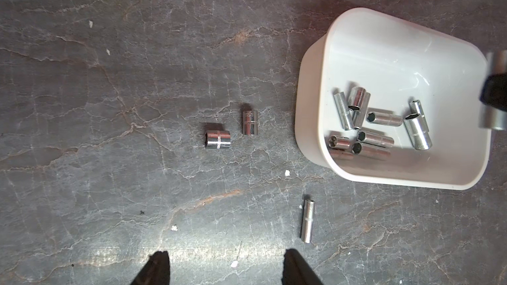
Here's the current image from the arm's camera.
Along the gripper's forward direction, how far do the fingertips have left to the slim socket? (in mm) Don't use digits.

one hundred thirty-nine millimetres

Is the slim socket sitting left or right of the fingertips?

right

